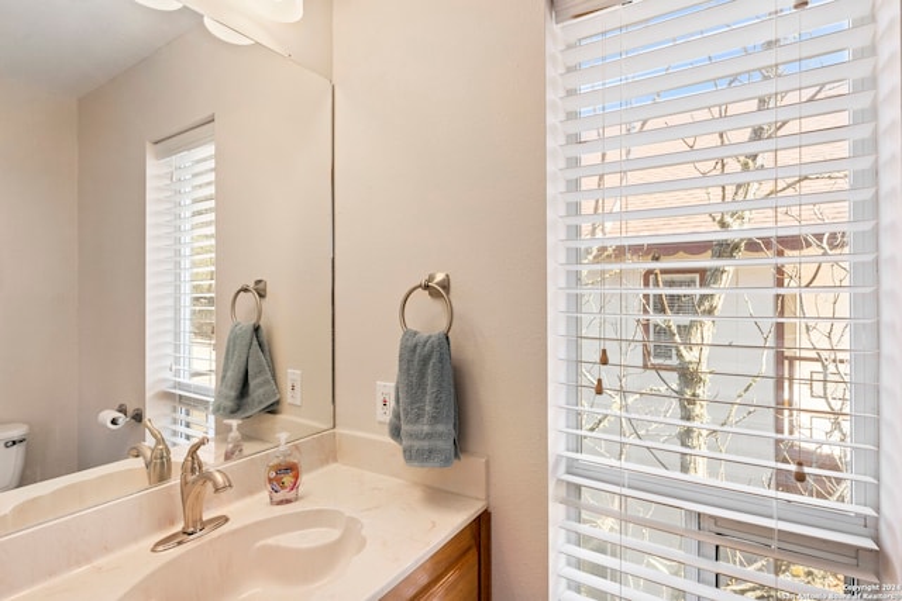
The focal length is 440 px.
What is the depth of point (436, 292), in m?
1.12
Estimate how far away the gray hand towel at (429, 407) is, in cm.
104.2
